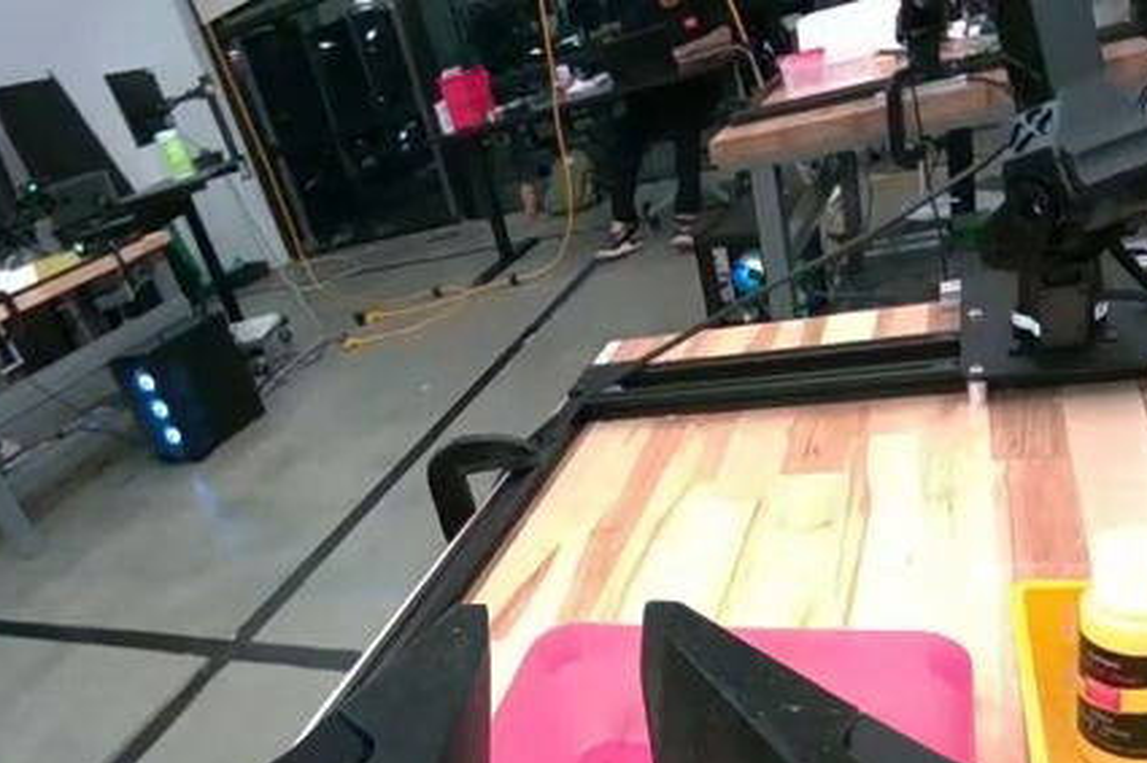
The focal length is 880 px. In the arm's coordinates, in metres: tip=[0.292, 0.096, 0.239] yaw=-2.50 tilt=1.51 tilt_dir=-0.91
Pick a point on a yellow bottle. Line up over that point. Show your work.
Yellow bottle: at (1132, 669)
Spot straight below the gripper: below the image
Gap right in the image ≈ 0.175 m
Gap up in the image ≈ 0.170 m
Image right, in the arm's axes = (cos(yaw), sin(yaw)) = (cos(-2.50), sin(-2.50)) = (-0.801, -0.598)
Image up, in the arm's axes = (-sin(yaw), cos(yaw)) = (0.598, -0.801)
Move = gap right × image right + gap up × image up = 0.175 × (-0.801, -0.598) + 0.170 × (0.598, -0.801) = (-0.039, -0.241) m
Target = tip + move = (0.292, 0.096) + (-0.039, -0.241) = (0.253, -0.145) m
Length of the move = √((-0.039)² + (-0.241)²) = 0.244 m
Lined up already (within 0.02 m)? 0.244 ≥ 0.02, so no
